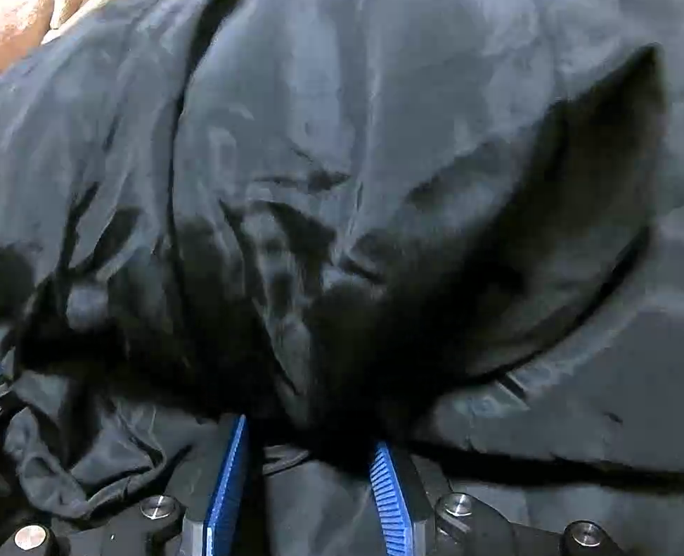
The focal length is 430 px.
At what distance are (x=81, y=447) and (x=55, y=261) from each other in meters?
0.06

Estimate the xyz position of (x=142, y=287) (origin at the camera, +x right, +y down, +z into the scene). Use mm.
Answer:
(-48, 2, 97)

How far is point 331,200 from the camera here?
87 millimetres

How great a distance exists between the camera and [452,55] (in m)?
0.08

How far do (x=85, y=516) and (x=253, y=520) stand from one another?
0.174ft

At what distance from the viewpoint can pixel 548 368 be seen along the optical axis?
88mm

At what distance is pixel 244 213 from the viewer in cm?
9.2

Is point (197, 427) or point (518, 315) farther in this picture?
point (197, 427)

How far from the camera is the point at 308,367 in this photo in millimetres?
95

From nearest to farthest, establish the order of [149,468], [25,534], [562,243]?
[25,534]
[562,243]
[149,468]

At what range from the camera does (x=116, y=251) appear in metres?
0.10

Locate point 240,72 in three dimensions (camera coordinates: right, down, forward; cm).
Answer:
(-2.4, -5.1, 9.6)

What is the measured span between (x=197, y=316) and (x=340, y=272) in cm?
3.8

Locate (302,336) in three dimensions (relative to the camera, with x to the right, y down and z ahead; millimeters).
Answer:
(-8, 13, 93)

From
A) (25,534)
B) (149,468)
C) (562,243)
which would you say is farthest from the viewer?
(149,468)

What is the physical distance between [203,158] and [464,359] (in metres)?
0.08

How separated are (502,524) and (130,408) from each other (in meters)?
0.10

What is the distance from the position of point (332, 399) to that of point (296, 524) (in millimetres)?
32

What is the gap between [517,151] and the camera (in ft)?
0.25

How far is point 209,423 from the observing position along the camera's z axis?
0.363ft

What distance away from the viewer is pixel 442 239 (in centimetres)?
8.1

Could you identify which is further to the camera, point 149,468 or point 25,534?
point 149,468

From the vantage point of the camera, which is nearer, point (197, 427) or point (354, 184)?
point (354, 184)
